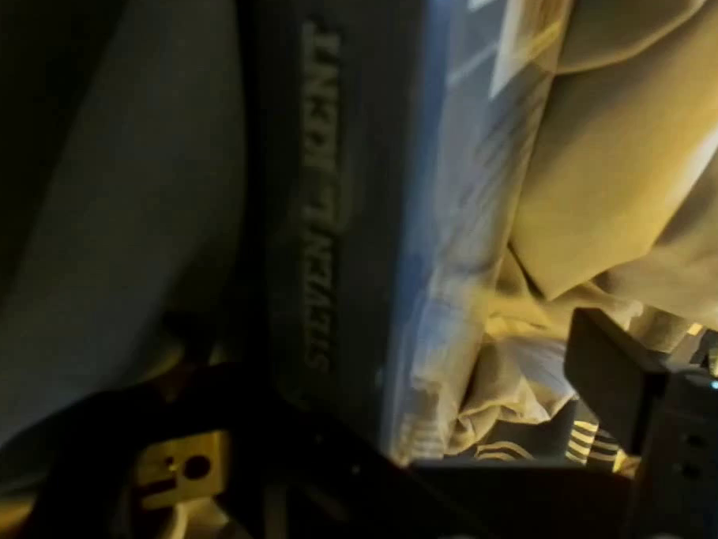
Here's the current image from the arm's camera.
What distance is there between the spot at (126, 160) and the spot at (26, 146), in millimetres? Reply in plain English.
Straight-line distance, the spot at (126, 160) to the spot at (26, 146): 14 mm.
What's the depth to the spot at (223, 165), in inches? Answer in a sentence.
Measured from the camera, the spot at (223, 165) is 3.4 in away.
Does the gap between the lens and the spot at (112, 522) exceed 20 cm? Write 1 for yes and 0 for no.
0
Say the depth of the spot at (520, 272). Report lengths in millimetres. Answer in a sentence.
The camera sees the spot at (520, 272) at a depth of 207 mm.
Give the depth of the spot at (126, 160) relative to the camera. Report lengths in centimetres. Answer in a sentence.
From the lens, the spot at (126, 160) is about 8.1 cm away.
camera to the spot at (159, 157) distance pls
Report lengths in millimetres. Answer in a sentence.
Relative to the camera, the spot at (159, 157) sits at a depth of 82 mm.
